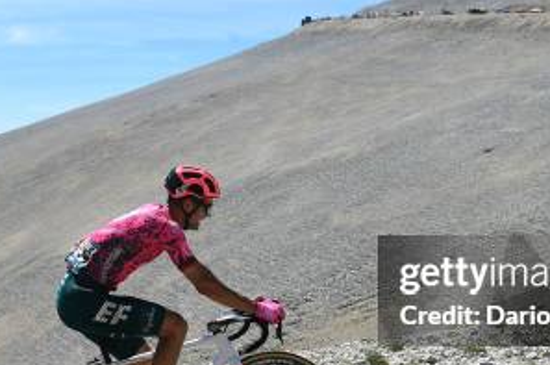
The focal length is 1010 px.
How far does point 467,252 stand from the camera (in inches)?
690

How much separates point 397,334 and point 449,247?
404cm

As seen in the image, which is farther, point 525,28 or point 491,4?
point 491,4

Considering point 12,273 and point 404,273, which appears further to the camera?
point 12,273

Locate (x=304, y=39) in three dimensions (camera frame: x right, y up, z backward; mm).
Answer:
(1677, 8067, -57060)

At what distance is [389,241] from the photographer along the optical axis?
19.2 m

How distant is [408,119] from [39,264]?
12128 mm

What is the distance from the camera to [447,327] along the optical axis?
44.1ft

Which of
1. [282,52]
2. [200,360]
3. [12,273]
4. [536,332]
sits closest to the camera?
[536,332]

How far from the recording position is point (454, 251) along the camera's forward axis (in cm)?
1769

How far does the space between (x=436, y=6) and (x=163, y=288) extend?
45105 mm

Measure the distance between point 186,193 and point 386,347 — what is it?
6.77 metres

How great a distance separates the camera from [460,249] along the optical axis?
1778cm

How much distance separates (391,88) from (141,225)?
112ft

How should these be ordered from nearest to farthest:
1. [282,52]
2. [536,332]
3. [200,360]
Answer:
1. [536,332]
2. [200,360]
3. [282,52]

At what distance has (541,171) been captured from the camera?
2190 cm

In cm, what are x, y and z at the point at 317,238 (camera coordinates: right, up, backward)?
(89, -117, -2124)

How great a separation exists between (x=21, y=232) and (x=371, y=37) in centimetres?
2583

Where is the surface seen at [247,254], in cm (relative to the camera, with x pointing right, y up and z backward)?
(-59, -153, -2143)

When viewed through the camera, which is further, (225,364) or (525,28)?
(525,28)

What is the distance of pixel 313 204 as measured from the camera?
942 inches

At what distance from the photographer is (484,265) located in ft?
54.4

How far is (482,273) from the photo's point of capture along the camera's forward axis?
16070mm
